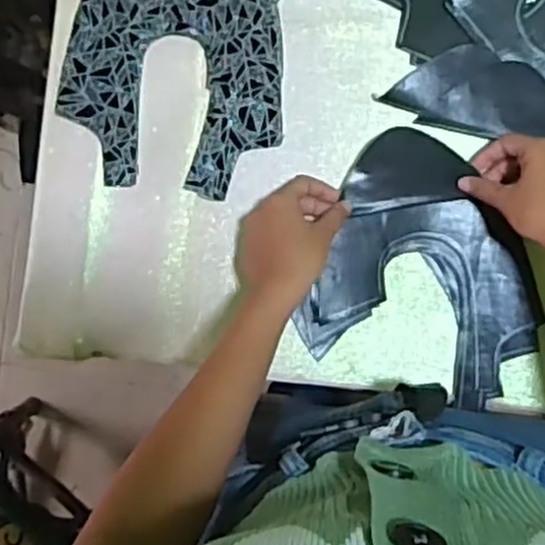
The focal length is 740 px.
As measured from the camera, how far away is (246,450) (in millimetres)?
521

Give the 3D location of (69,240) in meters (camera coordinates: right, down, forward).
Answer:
(-0.185, -0.030, 0.680)

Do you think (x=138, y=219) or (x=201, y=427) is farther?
(x=138, y=219)

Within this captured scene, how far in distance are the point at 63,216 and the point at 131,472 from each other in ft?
1.013

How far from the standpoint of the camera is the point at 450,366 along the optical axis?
0.646 meters

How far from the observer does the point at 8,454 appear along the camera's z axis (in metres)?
1.288

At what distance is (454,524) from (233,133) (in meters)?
0.427

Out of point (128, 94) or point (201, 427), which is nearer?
point (201, 427)

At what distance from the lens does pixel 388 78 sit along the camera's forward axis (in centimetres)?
64.2

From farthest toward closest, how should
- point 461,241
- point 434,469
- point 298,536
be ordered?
1. point 461,241
2. point 434,469
3. point 298,536

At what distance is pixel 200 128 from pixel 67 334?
0.224 meters

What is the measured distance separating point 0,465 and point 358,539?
1.042 meters

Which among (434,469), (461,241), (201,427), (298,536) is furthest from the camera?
(461,241)

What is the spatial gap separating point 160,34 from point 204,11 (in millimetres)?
47

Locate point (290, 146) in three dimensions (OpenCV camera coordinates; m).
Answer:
(0.017, -0.113, 0.655)

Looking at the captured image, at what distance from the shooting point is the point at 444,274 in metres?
0.641

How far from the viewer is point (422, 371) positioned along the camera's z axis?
0.649 metres

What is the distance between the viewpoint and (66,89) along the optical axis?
648 millimetres

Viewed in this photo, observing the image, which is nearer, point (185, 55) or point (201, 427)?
point (201, 427)

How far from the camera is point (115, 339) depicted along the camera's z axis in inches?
27.22

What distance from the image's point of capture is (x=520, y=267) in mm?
620

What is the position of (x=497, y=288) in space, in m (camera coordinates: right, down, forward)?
(0.193, 0.014, 0.628)

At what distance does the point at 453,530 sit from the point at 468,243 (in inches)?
14.25
